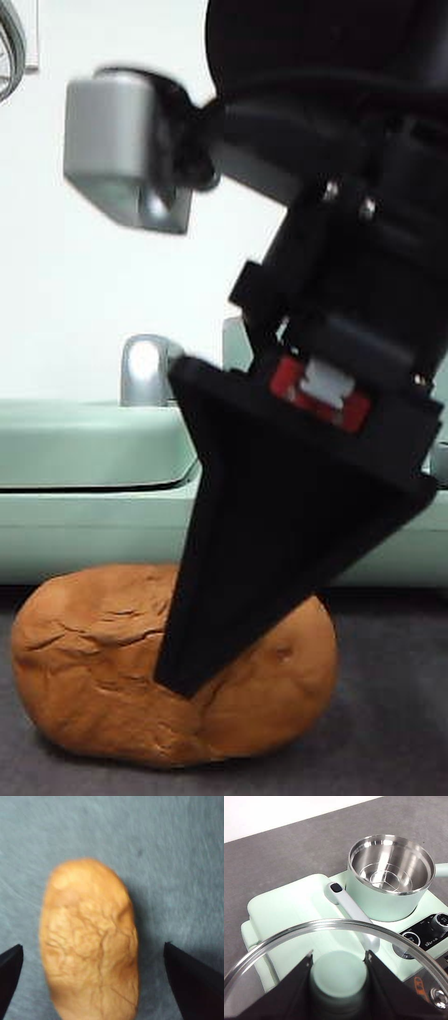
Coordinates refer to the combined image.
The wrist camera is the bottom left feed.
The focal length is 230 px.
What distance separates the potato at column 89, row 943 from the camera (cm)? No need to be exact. Approximately 11 centimetres.
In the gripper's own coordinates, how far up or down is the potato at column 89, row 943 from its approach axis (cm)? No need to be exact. Up 1 centimetre.
